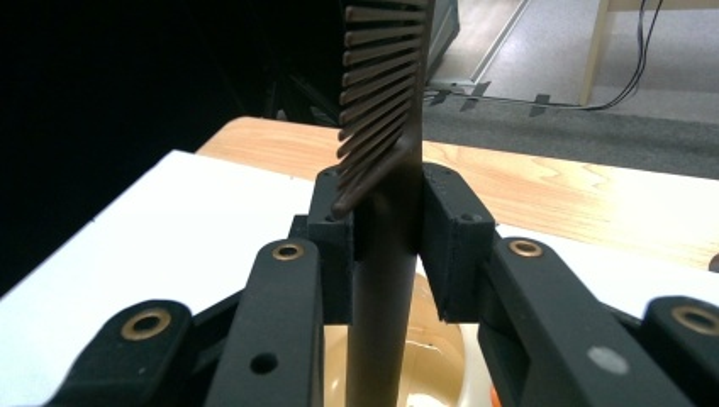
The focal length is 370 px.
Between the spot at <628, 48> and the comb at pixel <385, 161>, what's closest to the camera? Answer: The comb at pixel <385, 161> is closer.
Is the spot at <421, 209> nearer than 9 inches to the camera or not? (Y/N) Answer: Y
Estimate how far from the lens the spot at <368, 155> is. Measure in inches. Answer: About 3.2 inches.
